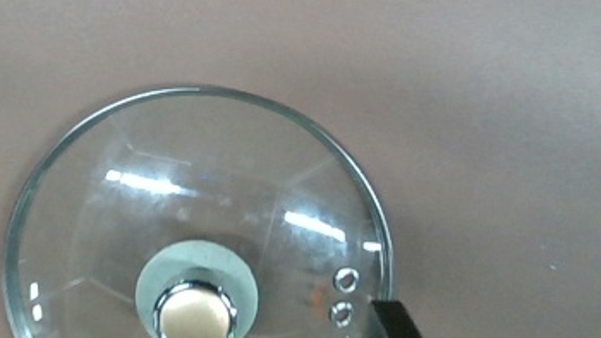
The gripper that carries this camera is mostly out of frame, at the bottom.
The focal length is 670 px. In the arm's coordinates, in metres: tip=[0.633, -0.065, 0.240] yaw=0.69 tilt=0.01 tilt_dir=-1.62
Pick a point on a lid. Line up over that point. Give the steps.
Lid: pixel (177, 182)
Spot straight below the gripper: (202, 148)
Gap right in the picture ~ -0.016 m
Gap up in the picture ~ -0.021 m
Picture right, in the arm's axes = (cos(yaw), sin(yaw)) = (cos(0.69), sin(0.69)) = (0.771, 0.637)
Picture up, in the arm's axes = (-sin(yaw), cos(yaw)) = (-0.637, 0.771)
Move = gap right * picture right + gap up * picture up = -0.016 * (0.771, 0.637) + (-0.021) * (-0.637, 0.771) = (0.001, -0.026) m
New position = tip + move = (0.633, -0.065) + (0.001, -0.026) = (0.634, -0.091) m
Distance to move = sqrt(0.001**2 + (-0.026)**2) = 0.026 m
Lined up before the move (within 0.02 m)? 0.026 >= 0.02, so no
